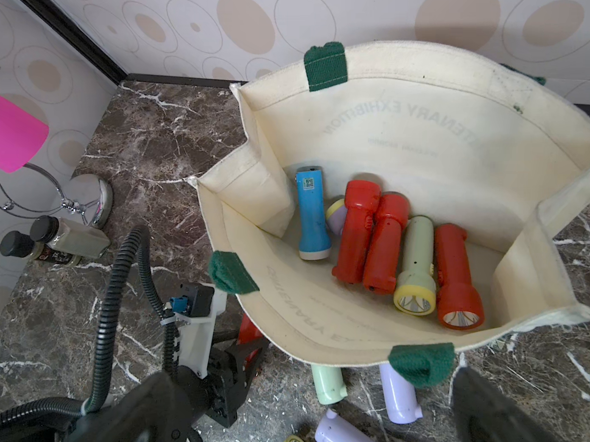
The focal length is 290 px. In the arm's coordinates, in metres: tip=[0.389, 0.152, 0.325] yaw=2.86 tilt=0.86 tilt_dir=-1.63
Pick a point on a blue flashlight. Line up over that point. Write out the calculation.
Blue flashlight: pixel (312, 213)
Going straight down, the gripper lands at: (351, 365)
Offset right in the image ≈ -0.066 m
Offset up in the image ≈ 0.168 m
Image right, in the arm's axes = (cos(yaw), sin(yaw)) = (cos(2.86), sin(2.86)) = (-0.961, 0.278)
Image up, in the arm's axes = (-sin(yaw), cos(yaw)) = (-0.278, -0.961)
Move = offset right × image right + offset up × image up = -0.066 × (-0.961, 0.278) + 0.168 × (-0.278, -0.961) = (0.017, -0.180) m
New position = tip + move = (0.389, 0.152) + (0.017, -0.180) = (0.406, -0.028) m
Length of the move = √(0.017² + (-0.180)²) = 0.181 m
Lined up before the move (within 0.02 m)? 0.181 ≥ 0.02, so no
